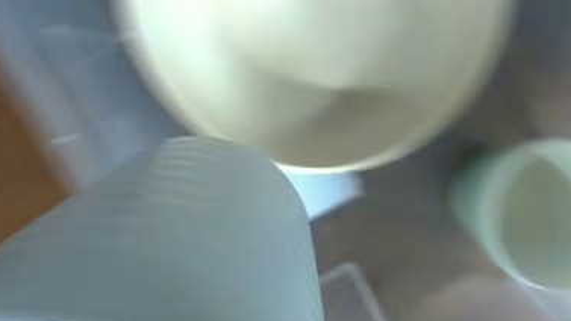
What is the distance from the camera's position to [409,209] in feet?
1.140

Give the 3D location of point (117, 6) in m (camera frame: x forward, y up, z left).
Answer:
(0.346, 0.101, 0.110)

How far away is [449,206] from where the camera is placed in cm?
34.7

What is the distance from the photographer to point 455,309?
351 mm

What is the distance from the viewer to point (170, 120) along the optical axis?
34.9 centimetres

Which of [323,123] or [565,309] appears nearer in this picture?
[323,123]

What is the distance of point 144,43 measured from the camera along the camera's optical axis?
29.3 centimetres

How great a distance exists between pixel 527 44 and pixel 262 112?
0.633ft

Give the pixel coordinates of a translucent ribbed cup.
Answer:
[150, 276]

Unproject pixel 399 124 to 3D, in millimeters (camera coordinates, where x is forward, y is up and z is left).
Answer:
(296, 21, -69)

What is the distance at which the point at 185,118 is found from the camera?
0.293 meters

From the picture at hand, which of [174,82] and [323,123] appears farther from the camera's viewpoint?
[323,123]

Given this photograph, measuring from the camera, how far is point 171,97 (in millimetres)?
294

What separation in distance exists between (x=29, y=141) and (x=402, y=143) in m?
0.251

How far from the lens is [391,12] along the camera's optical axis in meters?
0.312

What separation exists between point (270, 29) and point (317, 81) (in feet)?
0.142

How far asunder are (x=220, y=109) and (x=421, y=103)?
0.122 metres
